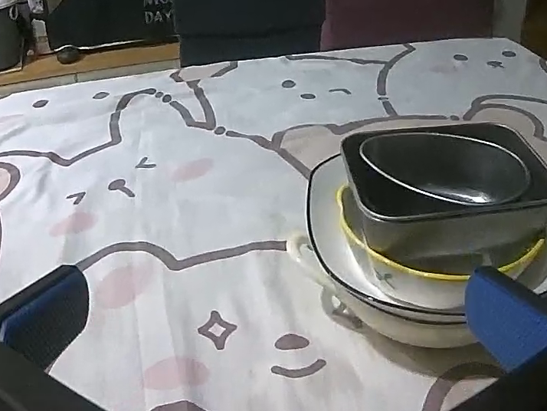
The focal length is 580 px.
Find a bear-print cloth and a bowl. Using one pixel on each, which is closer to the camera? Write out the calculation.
Bear-print cloth: pixel (169, 185), depth ~ 57.0 cm
Bowl: pixel (437, 165), depth ~ 40.3 cm
Depths: 40.3 < 57.0
Answer: bowl
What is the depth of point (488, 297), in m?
0.123
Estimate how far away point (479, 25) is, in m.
2.421
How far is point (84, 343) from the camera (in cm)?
38.9
